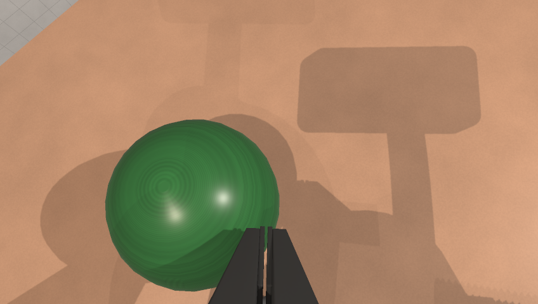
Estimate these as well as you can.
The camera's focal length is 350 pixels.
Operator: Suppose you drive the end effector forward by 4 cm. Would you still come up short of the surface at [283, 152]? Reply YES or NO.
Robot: YES
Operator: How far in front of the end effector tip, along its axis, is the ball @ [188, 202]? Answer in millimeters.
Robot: approx. 6 mm
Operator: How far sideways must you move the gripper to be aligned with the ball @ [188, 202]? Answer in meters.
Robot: 0.024 m to the left
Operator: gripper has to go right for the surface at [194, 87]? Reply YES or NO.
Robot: NO
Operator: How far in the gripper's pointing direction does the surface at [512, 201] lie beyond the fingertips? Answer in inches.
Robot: approx. 1.9 in
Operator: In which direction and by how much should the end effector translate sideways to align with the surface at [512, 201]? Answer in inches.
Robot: 4.4 in to the right
